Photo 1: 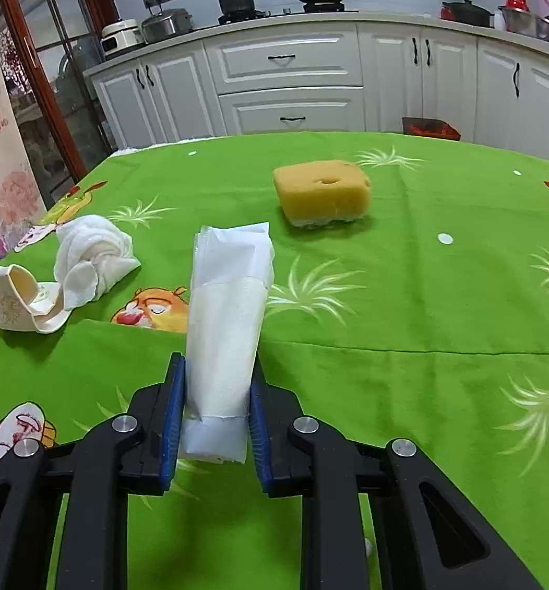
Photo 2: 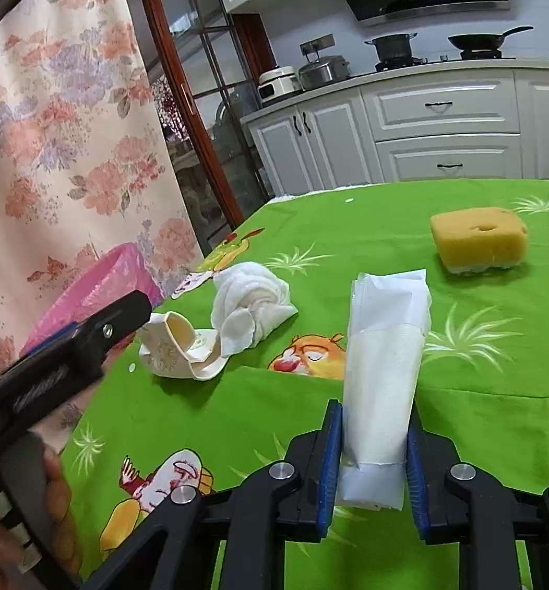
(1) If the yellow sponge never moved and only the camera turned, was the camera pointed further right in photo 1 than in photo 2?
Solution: yes
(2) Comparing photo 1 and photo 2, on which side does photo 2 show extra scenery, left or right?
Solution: left
